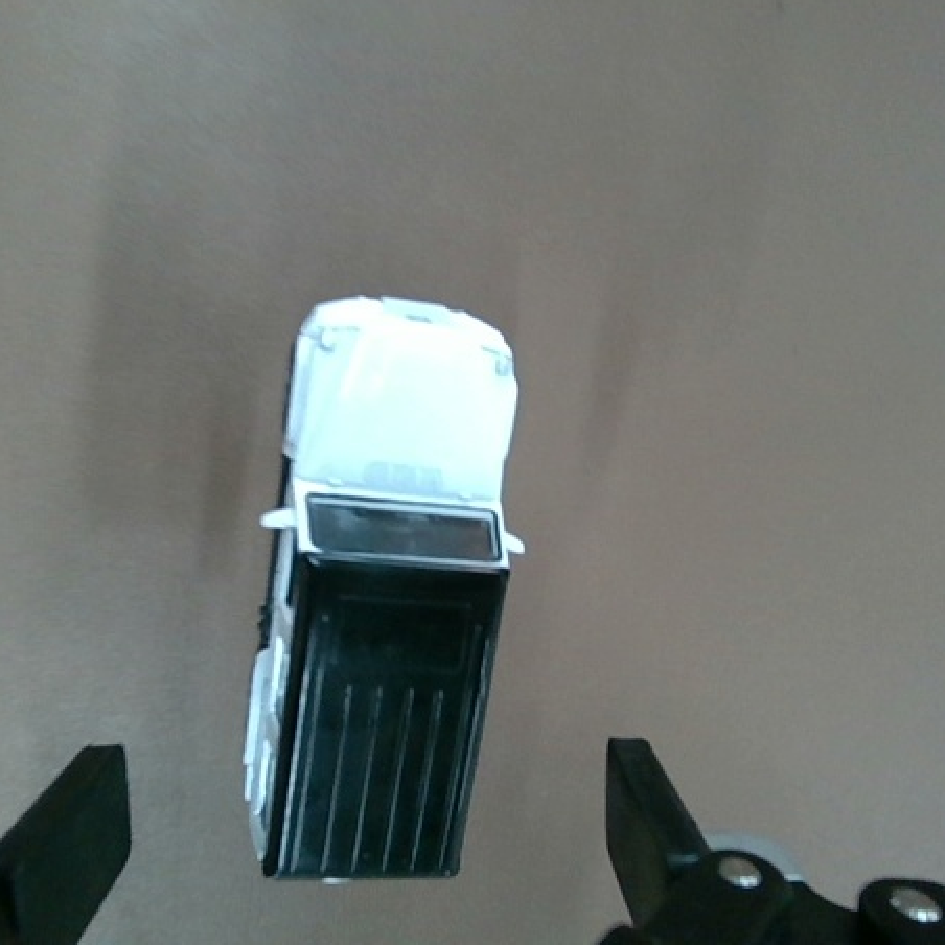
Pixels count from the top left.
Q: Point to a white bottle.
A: white bottle not found
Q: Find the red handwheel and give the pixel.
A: no red handwheel visible
